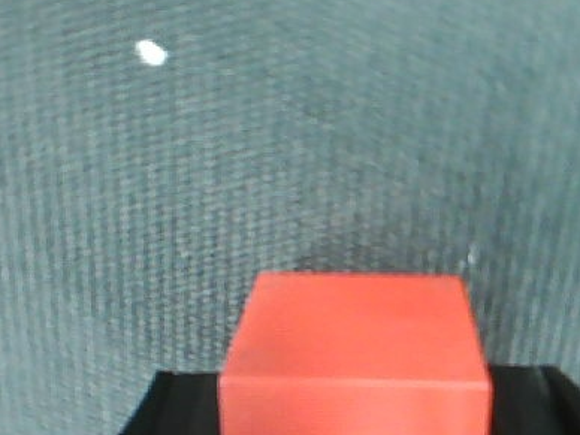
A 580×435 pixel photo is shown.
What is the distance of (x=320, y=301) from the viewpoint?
11.4 centimetres

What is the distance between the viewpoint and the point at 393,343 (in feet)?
0.330

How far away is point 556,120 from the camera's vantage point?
0.387 feet

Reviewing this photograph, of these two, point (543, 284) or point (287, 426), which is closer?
point (287, 426)

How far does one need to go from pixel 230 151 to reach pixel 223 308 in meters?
0.030

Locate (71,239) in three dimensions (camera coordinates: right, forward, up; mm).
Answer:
(-38, 134, -4)

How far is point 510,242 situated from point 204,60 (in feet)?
0.197

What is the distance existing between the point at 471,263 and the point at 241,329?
0.149 ft

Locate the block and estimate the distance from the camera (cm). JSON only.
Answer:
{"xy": [356, 431], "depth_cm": 9.4}

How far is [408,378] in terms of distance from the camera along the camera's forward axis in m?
0.091

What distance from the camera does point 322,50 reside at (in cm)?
11.8

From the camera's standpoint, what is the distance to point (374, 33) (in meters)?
0.116

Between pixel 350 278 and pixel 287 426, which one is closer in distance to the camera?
pixel 287 426

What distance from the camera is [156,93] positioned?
0.122 metres

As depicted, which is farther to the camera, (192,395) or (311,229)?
(311,229)

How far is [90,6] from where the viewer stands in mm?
119

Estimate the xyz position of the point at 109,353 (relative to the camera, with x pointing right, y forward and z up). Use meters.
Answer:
(-0.033, 0.142, -0.025)

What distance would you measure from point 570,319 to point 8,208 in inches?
3.97
